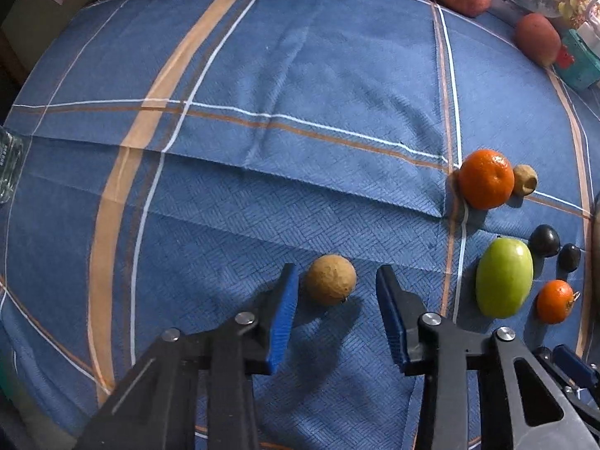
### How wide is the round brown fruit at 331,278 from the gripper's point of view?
About 2.3 centimetres.

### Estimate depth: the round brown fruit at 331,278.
11.1 centimetres or so.

